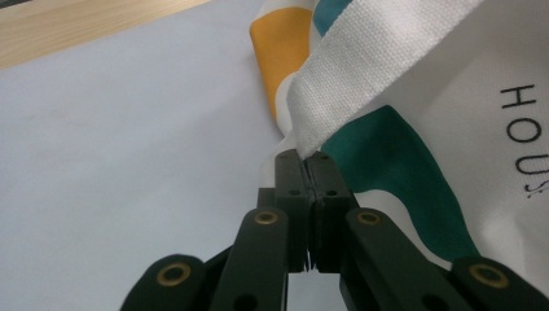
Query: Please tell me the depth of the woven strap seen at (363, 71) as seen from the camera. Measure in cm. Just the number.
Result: 8.3
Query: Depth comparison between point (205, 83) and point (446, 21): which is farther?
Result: point (205, 83)
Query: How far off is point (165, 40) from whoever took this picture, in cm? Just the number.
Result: 27.5
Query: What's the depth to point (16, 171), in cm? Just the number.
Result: 21.3
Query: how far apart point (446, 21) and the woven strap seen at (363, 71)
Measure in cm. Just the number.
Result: 2.3
